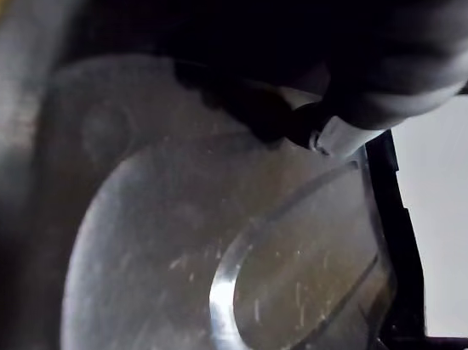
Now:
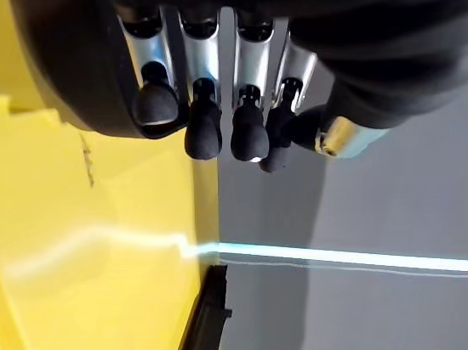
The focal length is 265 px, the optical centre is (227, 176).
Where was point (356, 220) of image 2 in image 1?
out of view
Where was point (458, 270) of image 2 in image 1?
out of view
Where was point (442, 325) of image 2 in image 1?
out of view
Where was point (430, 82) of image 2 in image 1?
on the gripper
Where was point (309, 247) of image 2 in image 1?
out of view
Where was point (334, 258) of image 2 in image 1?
out of view
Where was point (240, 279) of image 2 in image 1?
out of view
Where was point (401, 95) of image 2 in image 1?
on the gripper
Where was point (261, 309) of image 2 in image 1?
out of view
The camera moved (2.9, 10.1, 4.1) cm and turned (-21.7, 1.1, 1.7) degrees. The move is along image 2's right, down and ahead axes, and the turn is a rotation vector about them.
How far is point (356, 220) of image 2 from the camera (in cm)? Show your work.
In image 1: out of view, so can't triangulate
Depth by eye ≈ 74.4 cm
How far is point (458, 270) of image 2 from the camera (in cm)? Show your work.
In image 1: out of view, so can't triangulate
Depth by eye ≈ 75.4 cm
